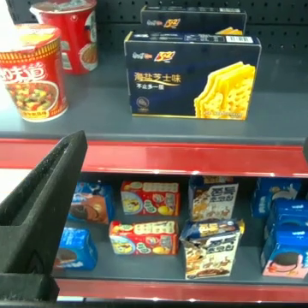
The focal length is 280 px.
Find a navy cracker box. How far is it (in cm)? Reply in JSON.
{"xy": [193, 76], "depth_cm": 33.4}
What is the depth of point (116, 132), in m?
0.35
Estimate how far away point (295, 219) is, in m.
0.60
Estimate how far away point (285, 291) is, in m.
0.60
